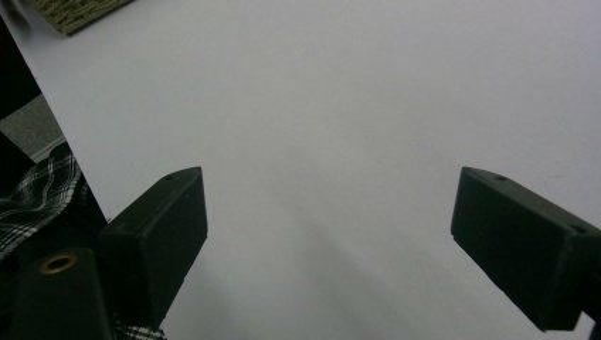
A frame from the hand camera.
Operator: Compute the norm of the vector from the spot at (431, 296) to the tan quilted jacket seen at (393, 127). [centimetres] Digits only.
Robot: No tan quilted jacket visible
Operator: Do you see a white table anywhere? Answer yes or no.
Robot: Yes
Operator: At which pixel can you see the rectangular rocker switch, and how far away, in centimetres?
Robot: Rectangular rocker switch not found
